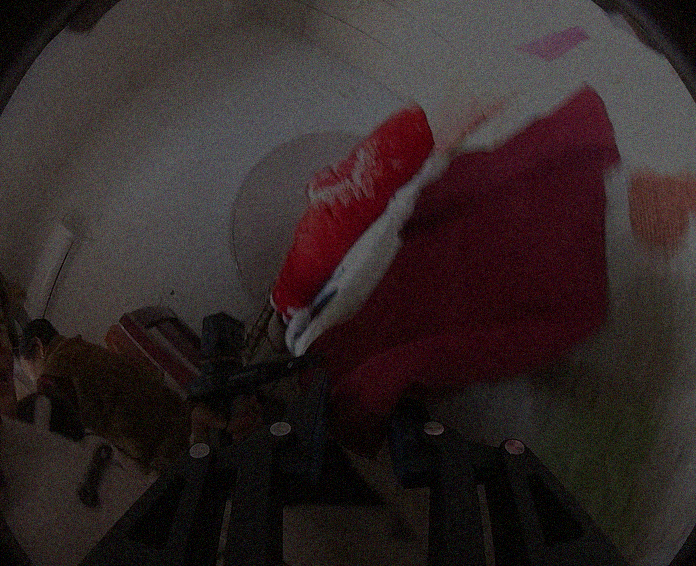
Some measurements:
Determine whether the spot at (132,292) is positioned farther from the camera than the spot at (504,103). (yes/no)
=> yes
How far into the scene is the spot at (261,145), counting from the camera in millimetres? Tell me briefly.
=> The camera sees the spot at (261,145) at a depth of 1548 millimeters.
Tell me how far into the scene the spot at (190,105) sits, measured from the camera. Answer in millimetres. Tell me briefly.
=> Seen from the camera, the spot at (190,105) lies at a depth of 1302 millimeters.
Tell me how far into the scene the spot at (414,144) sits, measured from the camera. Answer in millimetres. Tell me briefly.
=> From the lens, the spot at (414,144) is about 707 millimeters away.
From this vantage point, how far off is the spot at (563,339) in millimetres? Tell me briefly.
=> The depth of the spot at (563,339) is 108 millimeters.
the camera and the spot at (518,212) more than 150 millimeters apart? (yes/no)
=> yes
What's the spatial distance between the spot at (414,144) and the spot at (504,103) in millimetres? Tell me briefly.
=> The 3D distance between the spot at (414,144) and the spot at (504,103) comes to 335 millimeters.
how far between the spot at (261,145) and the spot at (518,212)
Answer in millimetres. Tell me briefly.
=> The straight-line distance between the spot at (261,145) and the spot at (518,212) is 1864 millimeters.
